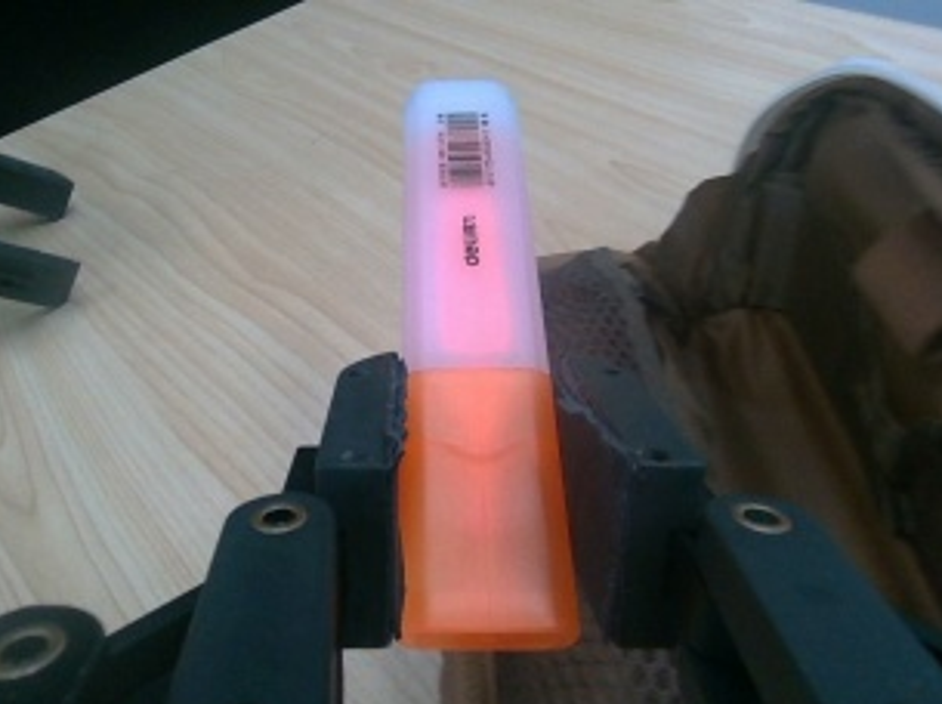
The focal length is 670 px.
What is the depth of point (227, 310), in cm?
28.9
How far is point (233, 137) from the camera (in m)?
0.39
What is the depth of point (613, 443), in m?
0.08
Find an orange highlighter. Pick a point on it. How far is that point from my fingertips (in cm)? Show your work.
Where the fingertips would meet: pixel (474, 421), depth ≈ 11.2 cm
Orange highlighter: pixel (483, 517), depth ≈ 8.1 cm
Forward = object depth − fingertip depth = 8.1 − 11.2 = -3.1 cm
Right of the fingertips ≈ -0.1 cm
Down from the fingertips ≈ 0.9 cm
Total distance = √(forward² + right² + down²) = √((-3.1)² + (-0.1)² + 0.9²) = 3.2 cm
